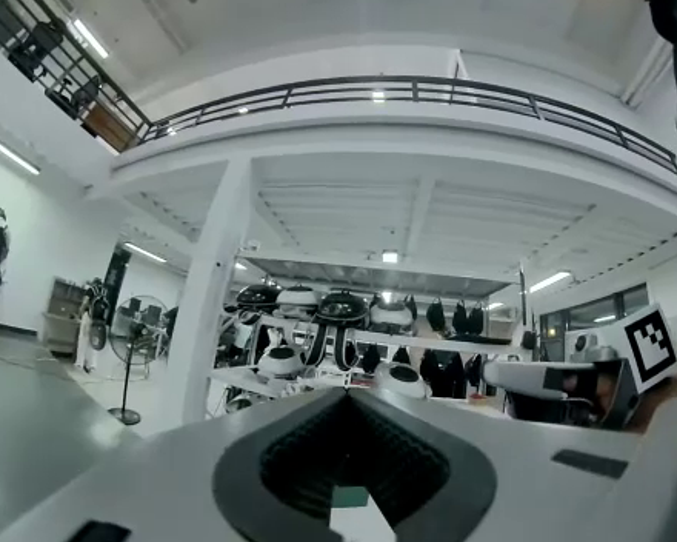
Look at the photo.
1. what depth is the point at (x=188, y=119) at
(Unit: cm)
The point at (x=188, y=119) sits about 262.2 cm away.
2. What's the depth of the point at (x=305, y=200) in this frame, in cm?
I'd estimate 270.3 cm.
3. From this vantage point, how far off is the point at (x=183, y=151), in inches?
It's about 78.8 in away.
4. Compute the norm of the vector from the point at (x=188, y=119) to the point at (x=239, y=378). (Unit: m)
I get 3.402 m.
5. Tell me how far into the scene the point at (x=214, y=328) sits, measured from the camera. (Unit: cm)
It's roughly 146.1 cm from the lens.
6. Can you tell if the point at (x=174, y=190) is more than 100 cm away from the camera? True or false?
True.
